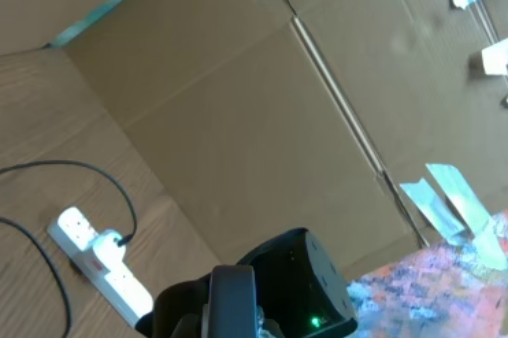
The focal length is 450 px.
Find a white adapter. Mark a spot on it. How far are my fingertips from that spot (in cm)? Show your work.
Where the fingertips would meet: pixel (232, 337), depth ≈ 9.5 cm
White adapter: pixel (93, 249), depth ≈ 62.0 cm
Forward = object depth − fingertip depth = 62.0 − 9.5 = 52.5 cm
Right of the fingertips ≈ -19.8 cm
Down from the fingertips ≈ 6.4 cm
Total distance = √(forward² + right² + down²) = √(52.5² + (-19.8)² + 6.4²) = 56.5 cm
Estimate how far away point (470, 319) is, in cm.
109.2
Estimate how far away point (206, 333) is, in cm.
8.3
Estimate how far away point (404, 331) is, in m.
1.12
